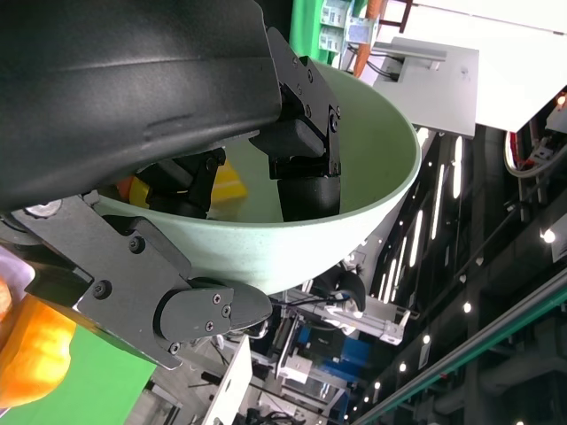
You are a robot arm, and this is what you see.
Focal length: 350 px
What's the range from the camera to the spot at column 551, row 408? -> 3543 millimetres
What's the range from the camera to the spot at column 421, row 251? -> 6357 millimetres
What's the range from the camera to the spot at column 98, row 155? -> 66 millimetres
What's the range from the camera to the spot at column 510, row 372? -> 3954 millimetres
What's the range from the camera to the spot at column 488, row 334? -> 4179 millimetres
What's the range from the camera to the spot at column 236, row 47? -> 87 millimetres
